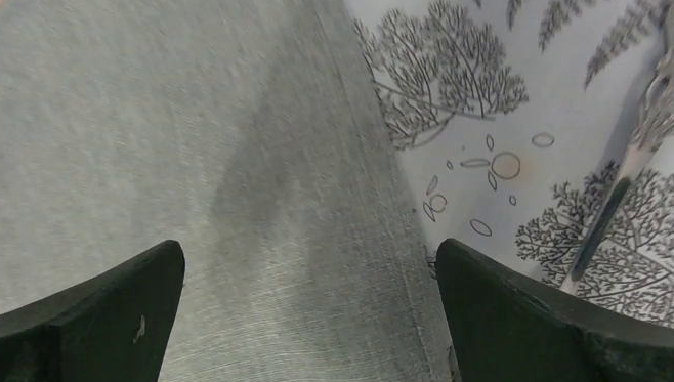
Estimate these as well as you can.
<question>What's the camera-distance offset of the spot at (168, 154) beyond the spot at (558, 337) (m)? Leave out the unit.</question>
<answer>0.111</answer>
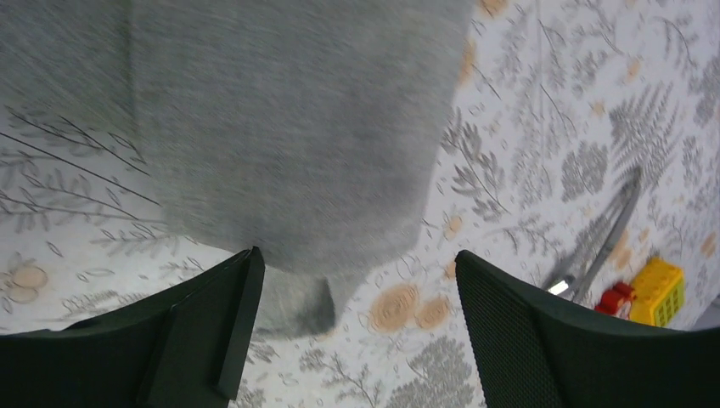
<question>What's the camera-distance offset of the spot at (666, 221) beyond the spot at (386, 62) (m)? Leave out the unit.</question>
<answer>0.295</answer>
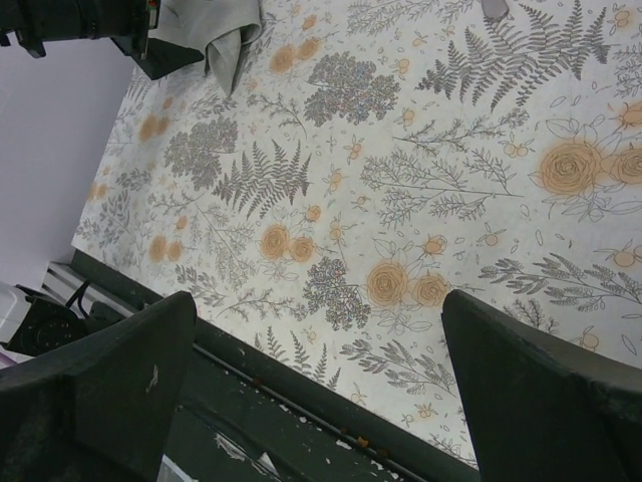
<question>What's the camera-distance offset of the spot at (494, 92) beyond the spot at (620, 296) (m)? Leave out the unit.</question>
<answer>0.086</answer>
